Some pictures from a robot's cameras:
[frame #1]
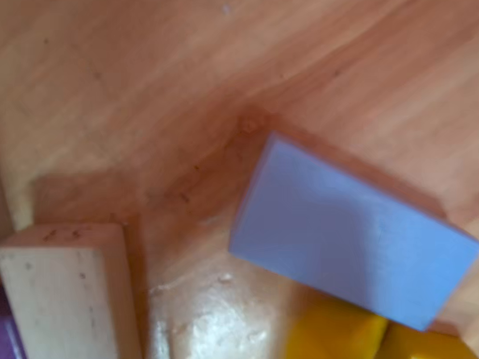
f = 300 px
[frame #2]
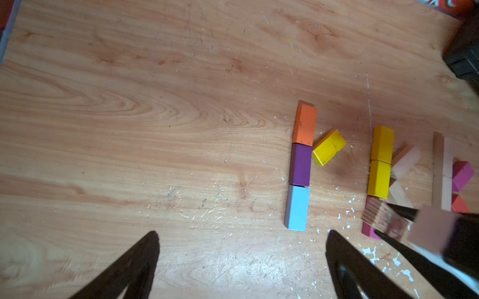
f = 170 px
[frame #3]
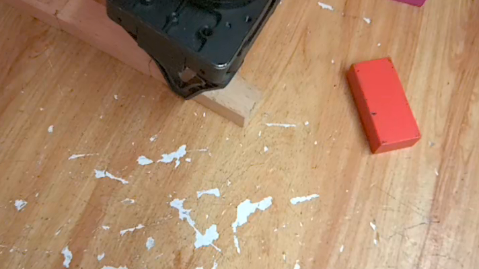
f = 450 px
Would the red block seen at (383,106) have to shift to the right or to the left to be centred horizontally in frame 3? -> left
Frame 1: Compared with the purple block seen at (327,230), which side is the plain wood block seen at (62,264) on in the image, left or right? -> left
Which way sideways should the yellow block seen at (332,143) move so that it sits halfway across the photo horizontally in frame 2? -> left
